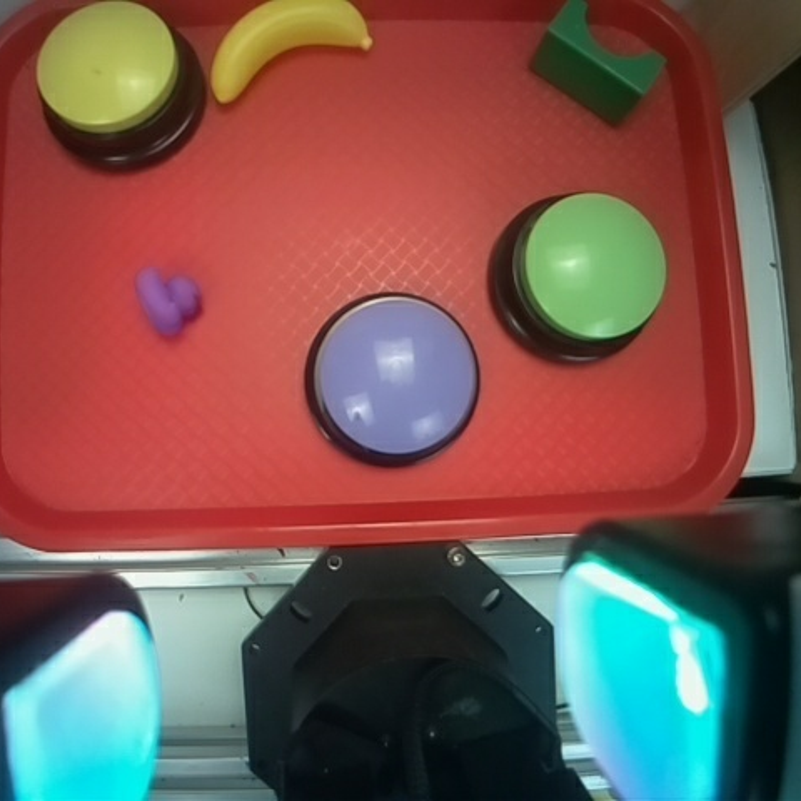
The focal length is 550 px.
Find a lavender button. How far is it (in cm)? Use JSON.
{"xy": [392, 374], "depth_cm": 25.4}
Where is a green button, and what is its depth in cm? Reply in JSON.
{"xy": [591, 267], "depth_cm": 25.6}
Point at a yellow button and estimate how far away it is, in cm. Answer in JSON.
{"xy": [109, 65], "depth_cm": 25.4}
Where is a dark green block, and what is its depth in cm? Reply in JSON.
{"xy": [598, 59], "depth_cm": 26.8}
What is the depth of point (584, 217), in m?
0.26
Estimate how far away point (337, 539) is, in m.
0.27
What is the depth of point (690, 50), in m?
0.29
